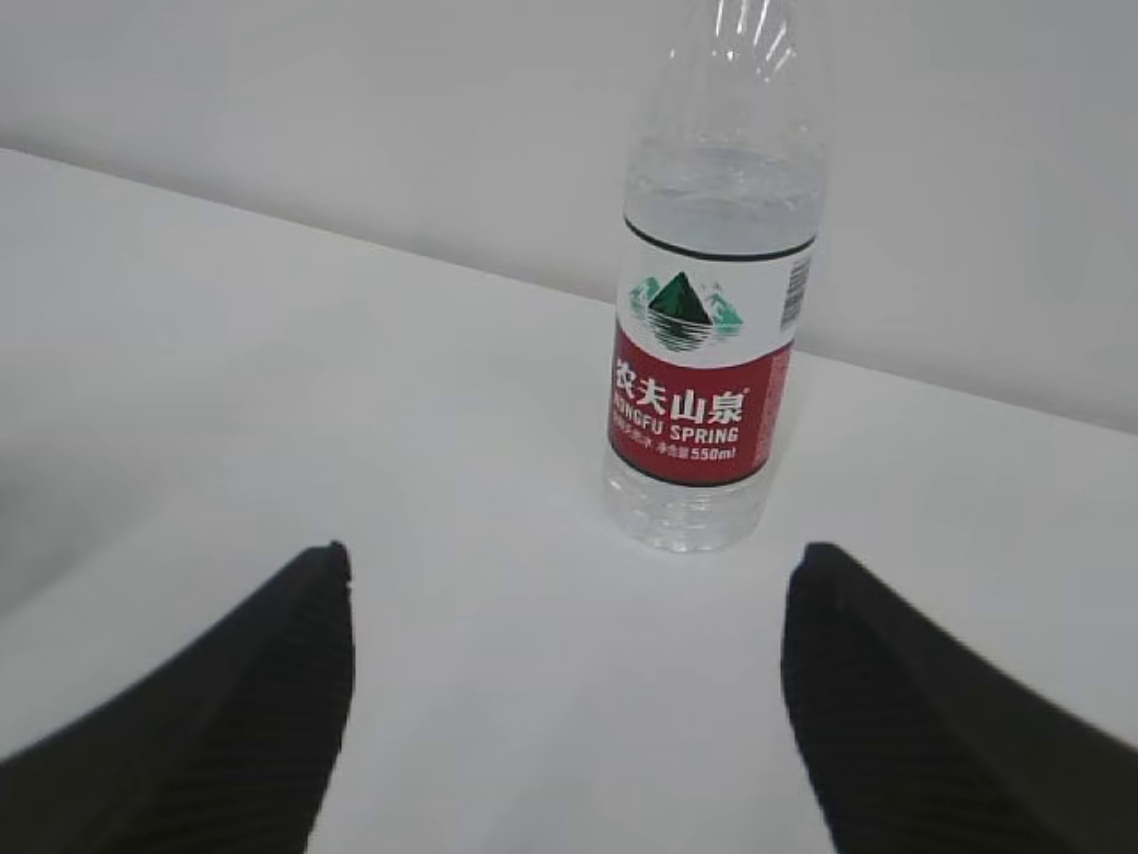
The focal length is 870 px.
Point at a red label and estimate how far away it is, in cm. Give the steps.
Position in the image: (685, 426)
Opposite edges: (610, 399), (774, 420)
Size in pixels = sqrt((774 - 610)^2 + (420 - 399)^2) = 165 px
Real size: about 5.9 cm
Depth = focal length * real size / size in pixels = 870 * 5.9 / 165 = 31.1 cm
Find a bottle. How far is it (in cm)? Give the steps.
Position in the image: (724, 187)
Opposite edges: (625, 266), (805, 280)
Size in pixels = sqrt((805 - 625)^2 + (280 - 266)^2) = 181 px
Real size: about 5.8 cm
Depth = focal length * real size / size in pixels = 870 * 5.8 / 181 = 27.9 cm
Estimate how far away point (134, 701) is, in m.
0.08
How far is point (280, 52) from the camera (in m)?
0.53
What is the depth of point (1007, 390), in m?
0.45
